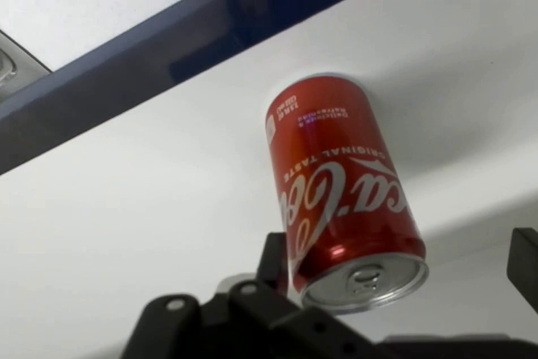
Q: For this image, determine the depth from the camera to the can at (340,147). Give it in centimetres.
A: about 18.3 cm
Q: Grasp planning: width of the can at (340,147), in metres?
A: about 0.056 m
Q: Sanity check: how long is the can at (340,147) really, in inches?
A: about 4.5 in
